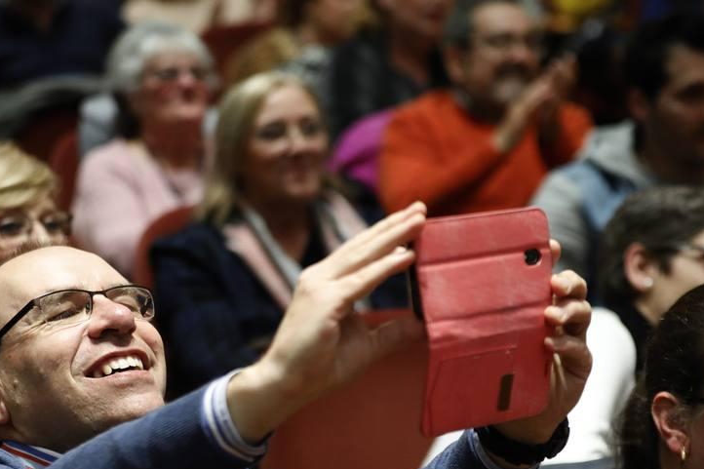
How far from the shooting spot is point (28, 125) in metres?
3.93

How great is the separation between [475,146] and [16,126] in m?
1.11

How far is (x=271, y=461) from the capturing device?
245 centimetres

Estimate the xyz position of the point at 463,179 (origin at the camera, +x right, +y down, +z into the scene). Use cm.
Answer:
(25, -12, 359)

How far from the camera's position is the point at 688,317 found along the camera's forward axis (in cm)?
177

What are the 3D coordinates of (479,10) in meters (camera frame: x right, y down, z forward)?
(0.31, -0.54, 3.89)

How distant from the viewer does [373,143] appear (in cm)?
385

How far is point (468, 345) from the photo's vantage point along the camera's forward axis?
1237 mm

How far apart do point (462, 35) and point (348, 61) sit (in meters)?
0.54

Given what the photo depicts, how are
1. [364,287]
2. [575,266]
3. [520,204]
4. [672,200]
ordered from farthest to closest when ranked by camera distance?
[520,204] > [575,266] > [672,200] > [364,287]

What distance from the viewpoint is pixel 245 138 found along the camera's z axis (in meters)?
3.03

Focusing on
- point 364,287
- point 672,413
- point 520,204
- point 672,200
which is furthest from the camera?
point 520,204

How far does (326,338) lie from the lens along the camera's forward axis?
1179mm

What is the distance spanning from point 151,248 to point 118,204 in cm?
56

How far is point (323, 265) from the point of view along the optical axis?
121 centimetres

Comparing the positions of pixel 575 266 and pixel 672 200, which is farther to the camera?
pixel 575 266

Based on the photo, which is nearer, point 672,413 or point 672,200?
point 672,413

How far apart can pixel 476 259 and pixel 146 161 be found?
237cm

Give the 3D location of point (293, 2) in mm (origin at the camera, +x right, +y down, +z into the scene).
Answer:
(-177, -707, 4915)

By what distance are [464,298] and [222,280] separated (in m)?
1.64

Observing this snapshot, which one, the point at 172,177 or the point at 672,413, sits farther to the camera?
the point at 172,177

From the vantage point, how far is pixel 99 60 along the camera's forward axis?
4.46m

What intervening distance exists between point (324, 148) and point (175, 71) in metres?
0.64
